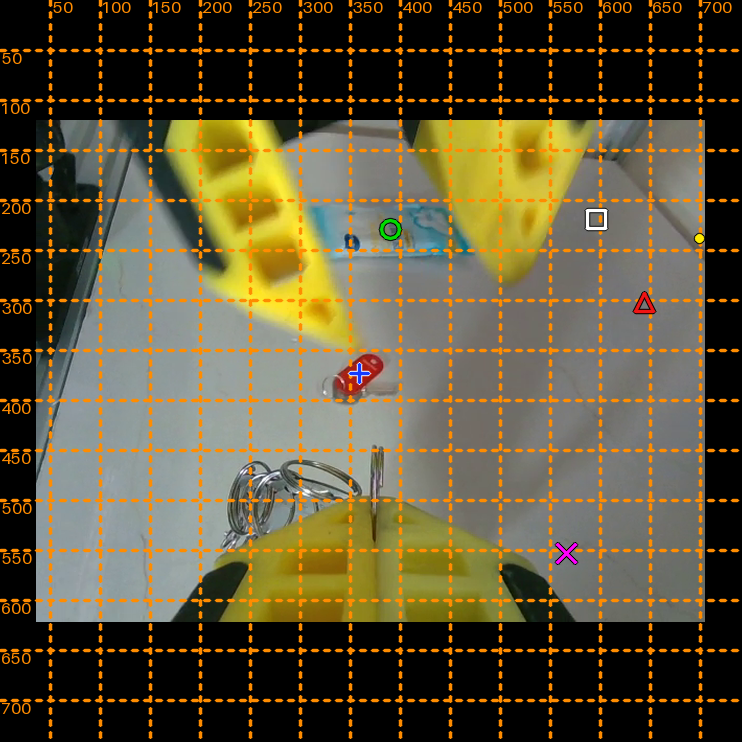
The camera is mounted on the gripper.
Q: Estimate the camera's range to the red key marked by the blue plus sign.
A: approximately 13 inches
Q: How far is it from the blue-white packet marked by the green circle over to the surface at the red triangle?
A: approximately 12 inches
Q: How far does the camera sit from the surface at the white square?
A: approximately 22 inches
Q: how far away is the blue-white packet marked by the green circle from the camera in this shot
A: approximately 17 inches
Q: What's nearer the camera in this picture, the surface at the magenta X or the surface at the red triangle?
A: the surface at the magenta X
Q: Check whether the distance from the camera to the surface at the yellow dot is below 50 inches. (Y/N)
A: Y
